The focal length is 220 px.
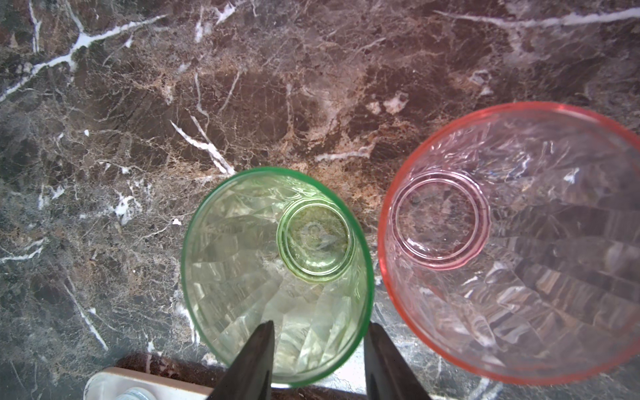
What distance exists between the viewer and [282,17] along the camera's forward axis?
178 mm

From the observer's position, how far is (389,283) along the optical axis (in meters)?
0.081

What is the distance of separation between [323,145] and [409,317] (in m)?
0.128

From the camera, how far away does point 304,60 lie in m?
0.176

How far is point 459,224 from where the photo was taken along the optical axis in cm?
15.6

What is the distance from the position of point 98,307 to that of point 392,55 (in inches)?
13.98

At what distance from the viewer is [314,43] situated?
0.173m

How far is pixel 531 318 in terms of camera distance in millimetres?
148

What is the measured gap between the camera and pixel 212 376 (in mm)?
207

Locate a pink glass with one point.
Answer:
[519,242]

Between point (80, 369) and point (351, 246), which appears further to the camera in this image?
point (80, 369)

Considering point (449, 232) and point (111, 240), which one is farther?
point (111, 240)

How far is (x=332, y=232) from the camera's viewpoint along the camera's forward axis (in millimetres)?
176

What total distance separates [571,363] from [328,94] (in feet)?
0.584

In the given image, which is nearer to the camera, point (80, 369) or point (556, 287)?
point (556, 287)

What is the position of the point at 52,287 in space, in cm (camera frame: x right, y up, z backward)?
(-29.5, -8.3, -25.0)

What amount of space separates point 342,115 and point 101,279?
0.935 feet

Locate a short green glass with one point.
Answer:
(277,277)

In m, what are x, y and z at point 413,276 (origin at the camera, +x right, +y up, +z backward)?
(0.070, -0.047, -0.164)
